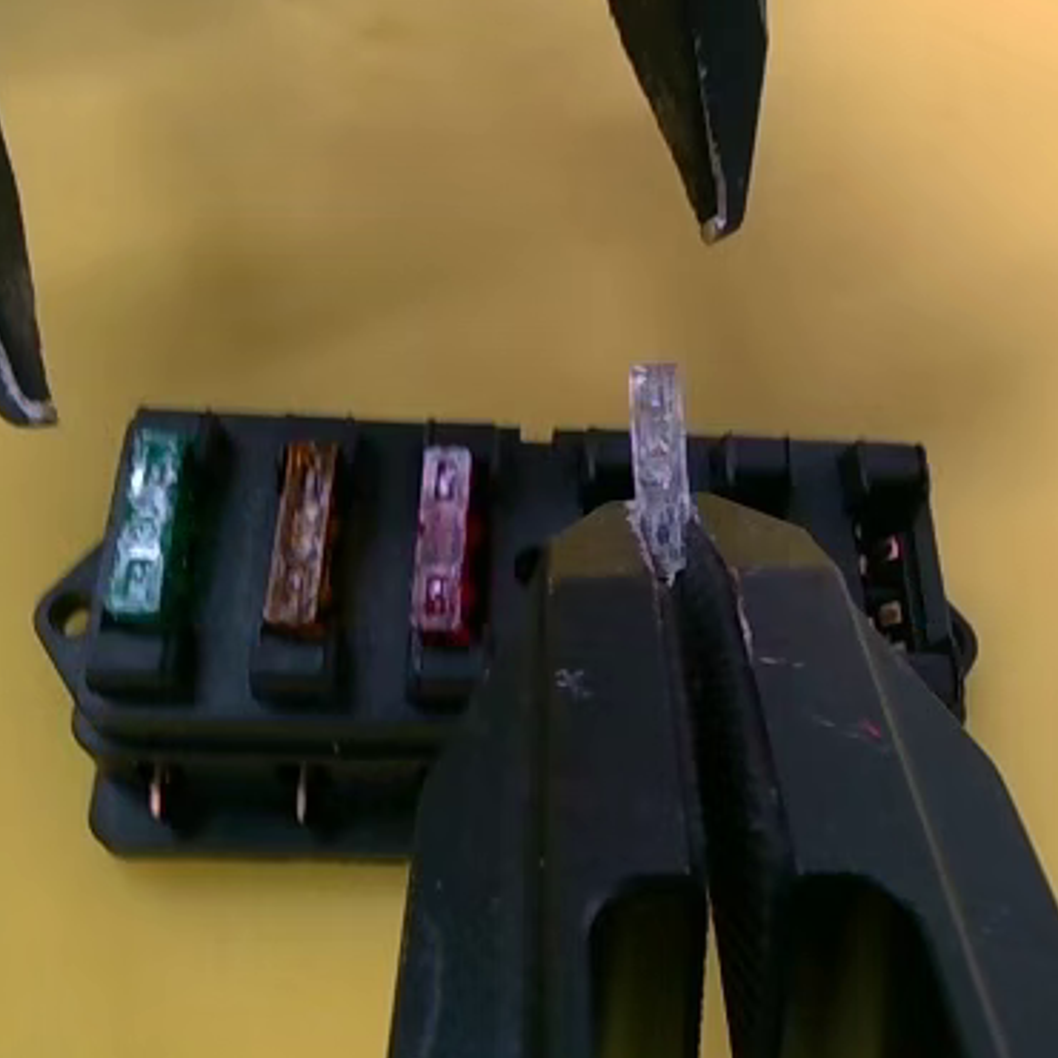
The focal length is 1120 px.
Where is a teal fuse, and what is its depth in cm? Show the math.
Location: (144, 561)
Edge pixels: (135, 624), (171, 430)
Span in the image = sqrt((171 - 135)^2 + (624 - 430)^2) = 197 px
True span ≈ 2.2 cm
Depth = focal length * true span / span in the image = 1120 * 2.2 / 197 = 12.5 cm
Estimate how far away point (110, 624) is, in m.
0.117
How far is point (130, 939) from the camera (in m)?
0.123
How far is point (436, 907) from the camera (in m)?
0.059
